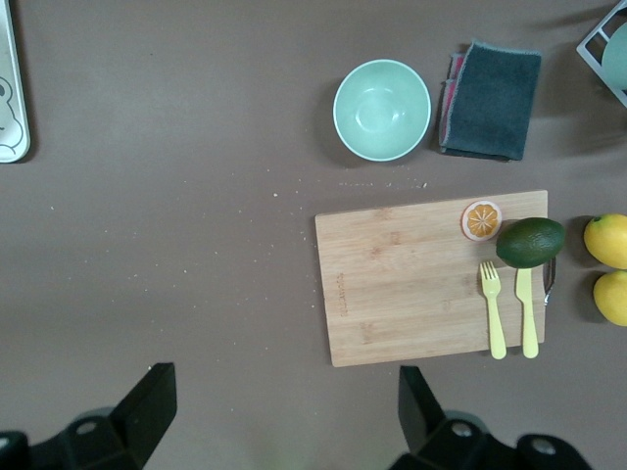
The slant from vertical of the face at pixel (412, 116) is 35°.
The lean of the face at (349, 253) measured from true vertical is 89°.
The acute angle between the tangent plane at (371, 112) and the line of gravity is 86°.
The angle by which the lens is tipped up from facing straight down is 12°.
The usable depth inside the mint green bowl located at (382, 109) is 0.04 m.
